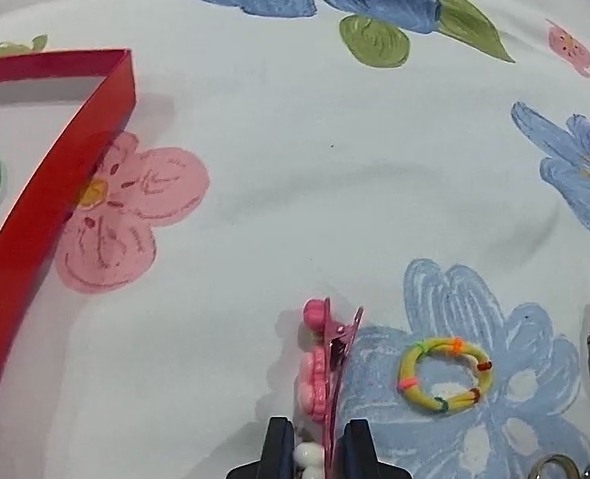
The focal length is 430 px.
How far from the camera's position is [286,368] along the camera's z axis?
128 millimetres

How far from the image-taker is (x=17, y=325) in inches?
4.66

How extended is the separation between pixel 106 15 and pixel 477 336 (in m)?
0.27

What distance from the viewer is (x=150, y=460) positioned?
104 mm

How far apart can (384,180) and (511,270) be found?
67mm

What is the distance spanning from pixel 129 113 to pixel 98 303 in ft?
0.31

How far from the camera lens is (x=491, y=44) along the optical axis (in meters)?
0.33

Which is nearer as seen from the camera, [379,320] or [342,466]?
[342,466]

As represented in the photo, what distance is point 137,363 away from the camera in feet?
0.40

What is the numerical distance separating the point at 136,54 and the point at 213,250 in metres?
0.14

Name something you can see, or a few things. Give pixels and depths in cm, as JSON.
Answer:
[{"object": "floral bedsheet", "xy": [336, 157], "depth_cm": 18.4}, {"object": "red tray", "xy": [8, 254], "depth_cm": 11.0}]

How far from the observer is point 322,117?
0.20m

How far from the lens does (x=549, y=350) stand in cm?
14.9

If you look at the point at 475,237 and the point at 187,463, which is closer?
the point at 187,463

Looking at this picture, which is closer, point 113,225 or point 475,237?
point 113,225

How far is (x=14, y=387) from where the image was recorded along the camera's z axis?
0.11 meters

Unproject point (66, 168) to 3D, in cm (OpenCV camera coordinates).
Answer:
(-8.1, -2.8, 13.8)

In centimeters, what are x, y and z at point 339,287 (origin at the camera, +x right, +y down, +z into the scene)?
(1.5, 1.6, 14.7)
